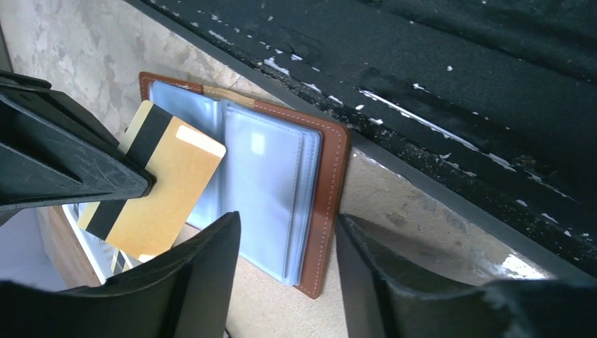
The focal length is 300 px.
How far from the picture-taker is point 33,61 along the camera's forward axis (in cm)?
41.3

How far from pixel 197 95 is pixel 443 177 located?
0.14 m

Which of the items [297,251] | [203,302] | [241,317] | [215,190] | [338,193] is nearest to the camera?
[203,302]

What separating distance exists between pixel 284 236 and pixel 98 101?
26.7 centimetres

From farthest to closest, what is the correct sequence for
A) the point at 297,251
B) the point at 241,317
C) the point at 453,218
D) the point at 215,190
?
the point at 241,317
the point at 215,190
the point at 297,251
the point at 453,218

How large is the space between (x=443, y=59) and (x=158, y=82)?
169 millimetres

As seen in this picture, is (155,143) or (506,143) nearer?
(506,143)

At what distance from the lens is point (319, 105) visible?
0.14 meters

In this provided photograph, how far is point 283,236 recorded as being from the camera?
0.546ft

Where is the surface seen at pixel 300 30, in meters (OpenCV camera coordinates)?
(-0.001, -0.062, 0.134)

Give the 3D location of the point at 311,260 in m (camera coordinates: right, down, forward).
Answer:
(0.004, 0.048, 0.162)

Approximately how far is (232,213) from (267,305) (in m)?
0.10

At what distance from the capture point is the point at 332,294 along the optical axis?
0.550 feet

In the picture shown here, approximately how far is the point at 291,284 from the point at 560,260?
0.12 m

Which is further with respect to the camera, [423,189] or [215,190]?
[215,190]

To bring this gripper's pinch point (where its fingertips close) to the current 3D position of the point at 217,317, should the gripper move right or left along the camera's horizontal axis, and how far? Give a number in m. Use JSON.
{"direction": "left", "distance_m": 0.023}

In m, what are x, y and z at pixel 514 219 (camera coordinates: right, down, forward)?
(0.074, 0.017, 0.104)

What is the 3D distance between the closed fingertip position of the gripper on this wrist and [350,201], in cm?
3.2

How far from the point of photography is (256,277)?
20.9 cm

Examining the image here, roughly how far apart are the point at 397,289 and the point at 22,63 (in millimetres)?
613

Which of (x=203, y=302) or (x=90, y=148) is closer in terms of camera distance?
(x=203, y=302)

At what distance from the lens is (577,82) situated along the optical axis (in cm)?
8.3

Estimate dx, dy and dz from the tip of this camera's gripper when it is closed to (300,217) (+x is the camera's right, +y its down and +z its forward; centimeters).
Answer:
(0.6, -0.1, 0.7)

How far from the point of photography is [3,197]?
16.0cm

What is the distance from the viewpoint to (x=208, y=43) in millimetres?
181

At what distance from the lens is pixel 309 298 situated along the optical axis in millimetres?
180

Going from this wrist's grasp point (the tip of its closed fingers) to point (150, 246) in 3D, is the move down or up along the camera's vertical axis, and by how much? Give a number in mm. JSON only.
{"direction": "down", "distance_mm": 20}
